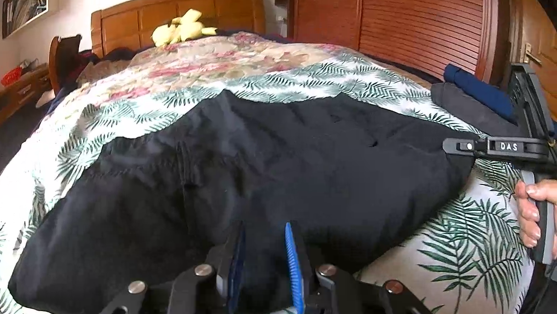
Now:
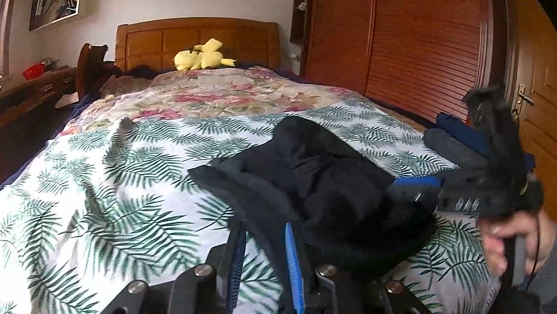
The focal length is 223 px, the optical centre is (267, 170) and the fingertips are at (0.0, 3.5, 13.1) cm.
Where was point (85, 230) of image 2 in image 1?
[24, 246]
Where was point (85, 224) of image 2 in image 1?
[25, 239]
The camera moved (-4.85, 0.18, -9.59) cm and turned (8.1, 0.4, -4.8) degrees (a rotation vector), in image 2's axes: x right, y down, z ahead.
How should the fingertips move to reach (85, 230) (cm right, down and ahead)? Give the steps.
Match in image 1: (24, 246)
Lens distortion: too large to triangulate
Estimated depth ≈ 20.4 cm
Right of the camera ≈ -23.2 cm
Down from the camera ≈ 7.6 cm
From the fingertips = (right, down, depth) − fingertips = (-23.2, 7.6, 20.4) − (0.0, 3.5, 13.1) = (-23.2, 4.1, 7.3) cm
Between the fingers? no
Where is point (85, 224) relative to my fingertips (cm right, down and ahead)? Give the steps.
Match in image 1: (25, 239)
Lens distortion: too large to triangulate
Estimated depth ≈ 21.1 cm
Right of the camera ≈ -23.8 cm
Down from the camera ≈ 7.0 cm
From the fingertips = (right, down, depth) − fingertips = (-23.8, 7.0, 21.1) − (0.0, 3.5, 13.1) = (-23.8, 3.5, 8.0) cm
Between the fingers? no
